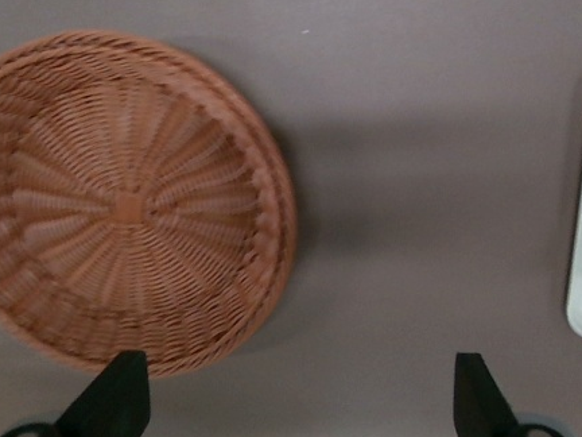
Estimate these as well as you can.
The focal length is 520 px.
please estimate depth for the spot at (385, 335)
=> 50.6 cm
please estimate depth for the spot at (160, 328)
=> 49.8 cm
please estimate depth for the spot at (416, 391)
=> 52.4 cm
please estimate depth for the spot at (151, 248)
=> 48.7 cm
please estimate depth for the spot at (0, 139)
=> 45.5 cm
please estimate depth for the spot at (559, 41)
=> 40.4 cm
